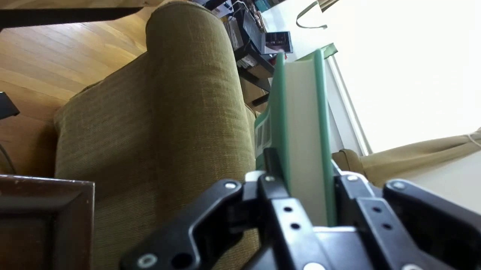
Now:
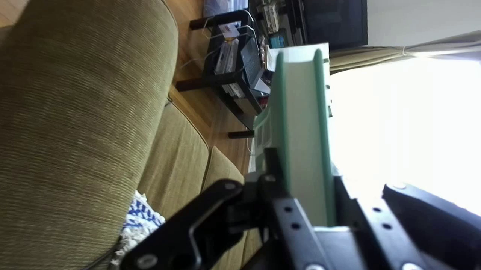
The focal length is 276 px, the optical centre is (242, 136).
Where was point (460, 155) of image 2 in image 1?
[465, 39]
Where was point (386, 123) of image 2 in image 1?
[388, 36]
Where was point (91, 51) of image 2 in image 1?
[205, 64]
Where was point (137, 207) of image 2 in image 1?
hidden
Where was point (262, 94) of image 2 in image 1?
[271, 56]
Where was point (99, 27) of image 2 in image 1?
[201, 49]
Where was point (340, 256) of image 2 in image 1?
on the gripper
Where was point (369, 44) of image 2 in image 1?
out of view
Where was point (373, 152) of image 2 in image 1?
[384, 67]
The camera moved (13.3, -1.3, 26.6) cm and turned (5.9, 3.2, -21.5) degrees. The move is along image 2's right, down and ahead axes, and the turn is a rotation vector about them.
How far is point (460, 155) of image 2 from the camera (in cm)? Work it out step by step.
Same point in image 1: (465, 39)
Lens distortion: small
Without the rotation = (465, 39) rotated by (-5.9, -3.2, 21.5) degrees = (451, 152)
Disparity in x = 451 - 460 = -9 px, too small to triangulate
Depth by eye ≈ 208.7 cm
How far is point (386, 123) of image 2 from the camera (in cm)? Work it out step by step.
Same point in image 1: (388, 36)
Lens distortion: small
Without the rotation = (388, 36) rotated by (-5.9, -3.2, 21.5) degrees = (386, 123)
Disparity in x = 386 - 386 = 0 px, too small to triangulate
Depth by eye ≈ 238.0 cm
